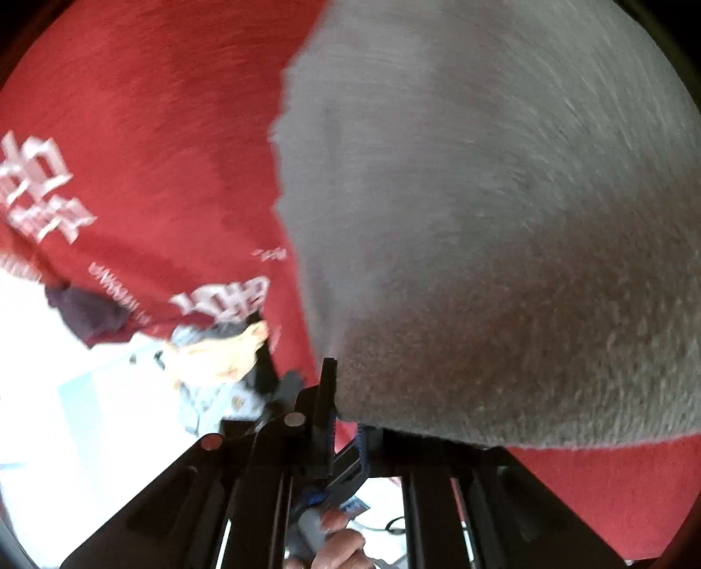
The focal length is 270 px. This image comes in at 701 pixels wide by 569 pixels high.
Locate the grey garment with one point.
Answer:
[504,219]

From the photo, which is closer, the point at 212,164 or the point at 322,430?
the point at 322,430

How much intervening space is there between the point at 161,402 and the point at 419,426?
1.969 m

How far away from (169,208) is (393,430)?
33.3cm

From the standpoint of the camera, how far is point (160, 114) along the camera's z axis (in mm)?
139

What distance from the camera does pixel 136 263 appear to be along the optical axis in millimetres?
384

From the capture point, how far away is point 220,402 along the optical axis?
0.804 metres

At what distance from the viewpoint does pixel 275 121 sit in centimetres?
19.8

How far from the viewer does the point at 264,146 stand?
222 mm

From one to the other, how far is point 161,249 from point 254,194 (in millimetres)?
224

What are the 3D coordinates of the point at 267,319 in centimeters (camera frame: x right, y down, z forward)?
(-21.4, 6.3, 74.0)

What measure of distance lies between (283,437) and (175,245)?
0.413m

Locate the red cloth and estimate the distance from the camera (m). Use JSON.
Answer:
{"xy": [145, 131], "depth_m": 0.146}

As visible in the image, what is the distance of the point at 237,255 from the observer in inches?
16.85

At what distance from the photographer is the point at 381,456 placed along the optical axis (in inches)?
2.66

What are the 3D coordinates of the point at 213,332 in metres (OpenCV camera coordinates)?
(-0.428, 0.116, 0.806)

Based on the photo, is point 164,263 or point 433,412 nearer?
point 433,412

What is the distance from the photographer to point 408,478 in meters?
0.056

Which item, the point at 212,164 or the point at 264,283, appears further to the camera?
the point at 264,283
